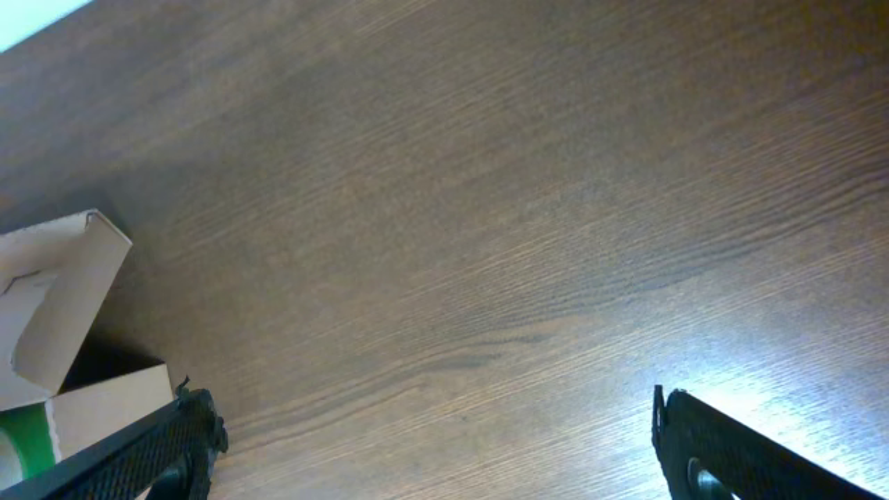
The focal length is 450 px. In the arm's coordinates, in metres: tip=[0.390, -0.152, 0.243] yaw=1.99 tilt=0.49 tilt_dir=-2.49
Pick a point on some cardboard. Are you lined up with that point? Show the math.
Cardboard: pixel (38, 324)
Where the gripper would land: (482, 308)
Error right in the picture ≈ -0.278 m
Error up in the picture ≈ -0.007 m
Picture right, in the arm's axes = (cos(yaw), sin(yaw)) = (cos(1.99), sin(1.99)) = (-0.407, 0.913)
Picture up, in the arm's axes = (-sin(yaw), cos(yaw)) = (-0.913, -0.407)
Move = error right × picture right + error up × picture up = -0.278 × (-0.407, 0.913) + (-0.007) × (-0.913, -0.407) = (0.120, -0.251) m
New position = tip + move = (0.390, -0.152) + (0.120, -0.251) = (0.510, -0.403) m
Distance to move = √(0.120² + (-0.251)²) = 0.278 m
Lined up (within 0.02 m)? 0.278 ≥ 0.02, so no
